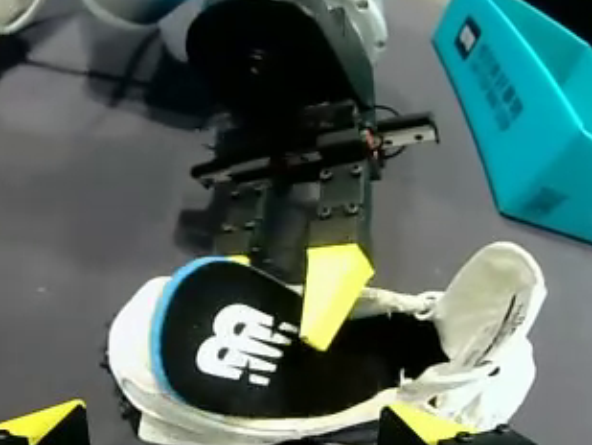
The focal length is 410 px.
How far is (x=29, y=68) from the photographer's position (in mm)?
366

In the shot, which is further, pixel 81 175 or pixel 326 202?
pixel 81 175

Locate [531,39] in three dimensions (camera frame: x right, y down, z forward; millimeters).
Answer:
(429, -330, 578)

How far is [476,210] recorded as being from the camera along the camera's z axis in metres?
0.399

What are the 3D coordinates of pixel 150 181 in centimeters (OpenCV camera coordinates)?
(-11.9, -3.6, 31.7)

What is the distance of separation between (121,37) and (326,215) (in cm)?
40.4

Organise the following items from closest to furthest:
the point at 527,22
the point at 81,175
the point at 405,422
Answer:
the point at 405,422 → the point at 81,175 → the point at 527,22

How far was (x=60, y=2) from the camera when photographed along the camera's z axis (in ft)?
1.505

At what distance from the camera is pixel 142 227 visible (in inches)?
11.48

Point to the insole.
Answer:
(236, 340)

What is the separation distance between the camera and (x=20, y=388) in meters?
0.202

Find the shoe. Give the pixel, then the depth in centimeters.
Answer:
[495,300], 15.9 centimeters

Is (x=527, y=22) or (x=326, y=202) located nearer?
(x=326, y=202)

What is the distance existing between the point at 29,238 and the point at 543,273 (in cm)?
49.2

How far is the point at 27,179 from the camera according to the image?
0.947 ft

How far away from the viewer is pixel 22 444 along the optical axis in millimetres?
60

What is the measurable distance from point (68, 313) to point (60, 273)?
33 millimetres

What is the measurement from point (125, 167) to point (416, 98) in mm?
359

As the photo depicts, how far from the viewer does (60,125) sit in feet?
1.076
